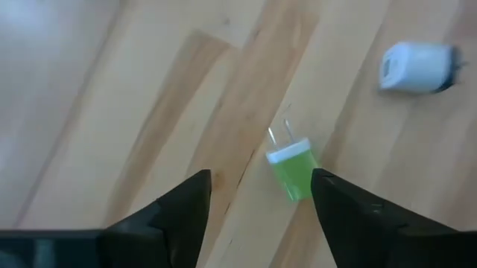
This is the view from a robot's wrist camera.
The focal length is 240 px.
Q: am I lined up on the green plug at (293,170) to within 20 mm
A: No.
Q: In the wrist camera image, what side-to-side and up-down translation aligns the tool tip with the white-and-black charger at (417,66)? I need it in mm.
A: 104 right; 45 up
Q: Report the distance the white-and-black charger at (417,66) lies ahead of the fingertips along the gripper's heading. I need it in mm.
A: 64
